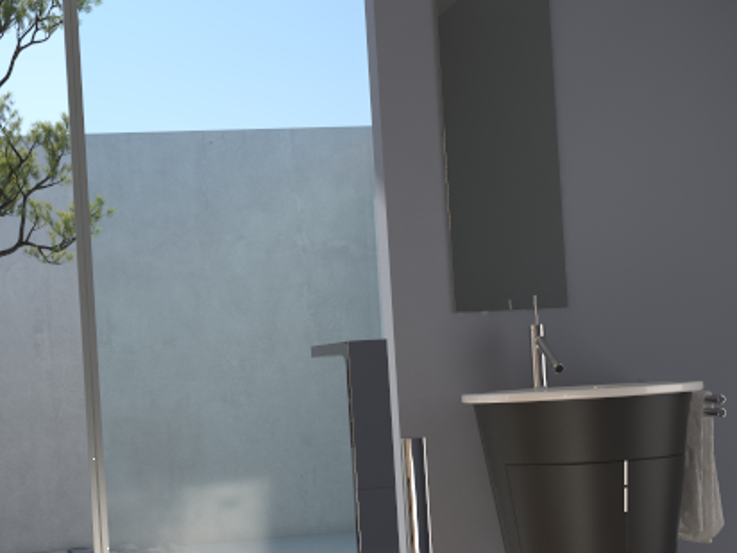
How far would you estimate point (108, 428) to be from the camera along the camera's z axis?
14.8ft

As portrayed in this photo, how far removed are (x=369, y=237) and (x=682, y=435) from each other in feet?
3.72

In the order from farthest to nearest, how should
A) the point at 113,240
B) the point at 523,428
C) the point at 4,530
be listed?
the point at 4,530
the point at 113,240
the point at 523,428

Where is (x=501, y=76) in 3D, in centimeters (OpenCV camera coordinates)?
(39, -59, 478)

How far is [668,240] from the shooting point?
4.89 m

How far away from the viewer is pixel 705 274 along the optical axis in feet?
16.1

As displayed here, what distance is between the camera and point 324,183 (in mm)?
4744

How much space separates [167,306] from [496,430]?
1056mm

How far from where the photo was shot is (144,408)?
4.55 meters

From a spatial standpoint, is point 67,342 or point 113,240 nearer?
point 113,240

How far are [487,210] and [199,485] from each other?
46.4 inches

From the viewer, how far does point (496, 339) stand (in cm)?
472

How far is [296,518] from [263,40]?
4.66 ft

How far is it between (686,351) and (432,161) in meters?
0.98

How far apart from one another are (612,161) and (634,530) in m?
1.26

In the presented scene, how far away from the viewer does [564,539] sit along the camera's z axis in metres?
4.10

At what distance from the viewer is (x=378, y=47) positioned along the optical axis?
4698 mm

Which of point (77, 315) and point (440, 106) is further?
point (77, 315)

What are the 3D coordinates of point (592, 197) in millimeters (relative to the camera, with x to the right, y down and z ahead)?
(673, -234, 4835)

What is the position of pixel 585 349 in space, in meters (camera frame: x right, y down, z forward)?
(0.65, 0.22, 4.80)

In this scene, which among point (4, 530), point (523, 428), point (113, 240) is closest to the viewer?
point (523, 428)

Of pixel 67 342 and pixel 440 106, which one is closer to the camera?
pixel 440 106

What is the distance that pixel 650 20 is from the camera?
493cm
